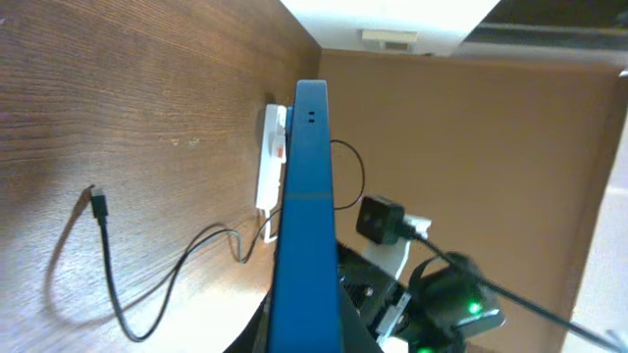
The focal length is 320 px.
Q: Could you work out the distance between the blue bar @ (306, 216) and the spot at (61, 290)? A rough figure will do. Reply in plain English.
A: It comes to 0.27 metres.
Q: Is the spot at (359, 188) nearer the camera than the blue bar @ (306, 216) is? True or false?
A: false
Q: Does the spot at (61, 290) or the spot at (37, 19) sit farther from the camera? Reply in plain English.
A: The spot at (61, 290) is the more distant one.
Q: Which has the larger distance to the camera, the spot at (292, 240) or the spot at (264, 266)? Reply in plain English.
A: The farther one is the spot at (264, 266).
